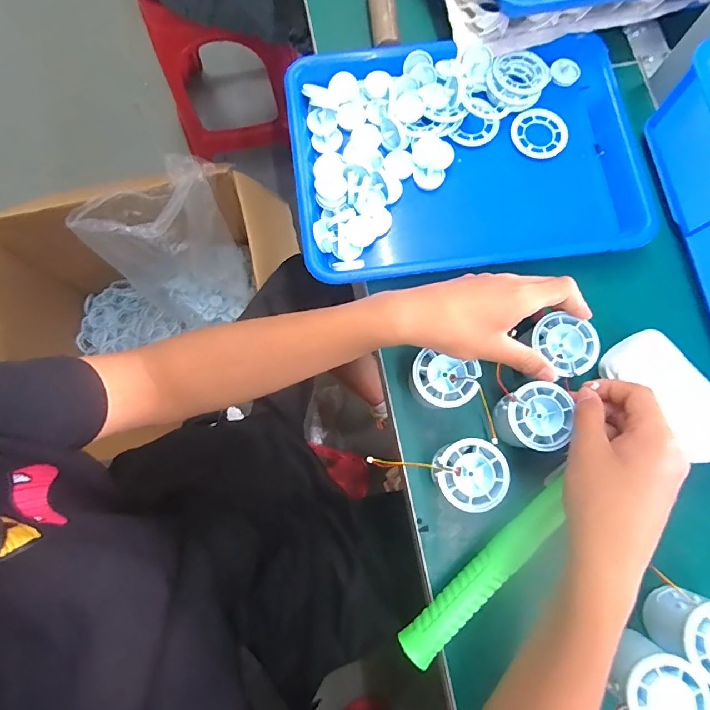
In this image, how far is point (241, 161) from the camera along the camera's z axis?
1.174 metres

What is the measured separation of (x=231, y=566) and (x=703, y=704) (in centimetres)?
40.3

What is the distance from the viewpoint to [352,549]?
530mm

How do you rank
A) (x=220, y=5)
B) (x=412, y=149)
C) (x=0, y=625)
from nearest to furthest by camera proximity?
1. (x=0, y=625)
2. (x=412, y=149)
3. (x=220, y=5)

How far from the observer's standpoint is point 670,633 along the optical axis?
0.334 m

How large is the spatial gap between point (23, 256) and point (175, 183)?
1.349 feet

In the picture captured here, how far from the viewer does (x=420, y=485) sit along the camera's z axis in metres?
0.390

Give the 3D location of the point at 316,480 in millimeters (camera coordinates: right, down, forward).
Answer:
(-50, 165, 572)

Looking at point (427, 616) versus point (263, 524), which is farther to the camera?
point (263, 524)

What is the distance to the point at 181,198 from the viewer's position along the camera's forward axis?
776 mm

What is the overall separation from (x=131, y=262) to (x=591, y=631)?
37.65 inches

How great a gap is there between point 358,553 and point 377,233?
374 millimetres

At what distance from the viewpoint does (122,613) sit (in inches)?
10.34

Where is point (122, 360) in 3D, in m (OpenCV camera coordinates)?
(-0.186, 0.005, 0.347)

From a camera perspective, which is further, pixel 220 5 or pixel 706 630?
pixel 220 5

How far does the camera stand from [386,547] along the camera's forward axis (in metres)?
0.539

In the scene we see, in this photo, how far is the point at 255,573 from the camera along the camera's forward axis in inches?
18.50

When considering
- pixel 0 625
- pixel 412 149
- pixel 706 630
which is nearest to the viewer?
pixel 0 625

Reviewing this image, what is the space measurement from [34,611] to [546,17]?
64.4 cm

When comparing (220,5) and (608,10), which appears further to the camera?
(220,5)

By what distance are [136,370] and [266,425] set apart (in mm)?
244

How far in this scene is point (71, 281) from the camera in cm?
103.9

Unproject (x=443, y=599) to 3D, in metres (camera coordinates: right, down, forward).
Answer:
(0.071, 0.198, 0.352)
